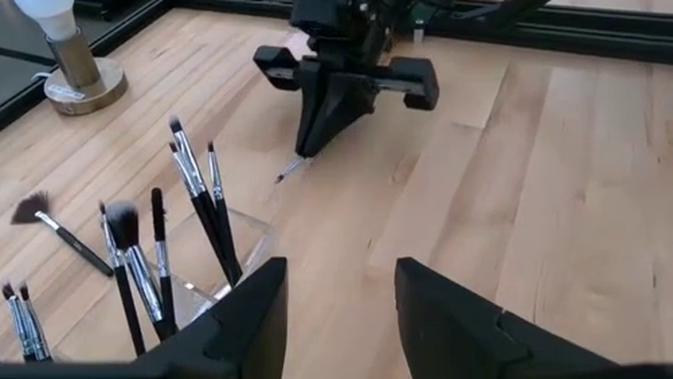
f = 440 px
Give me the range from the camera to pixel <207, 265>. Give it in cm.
34.3 cm
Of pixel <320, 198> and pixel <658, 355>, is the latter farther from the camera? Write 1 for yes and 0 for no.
0
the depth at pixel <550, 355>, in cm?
6.3 cm
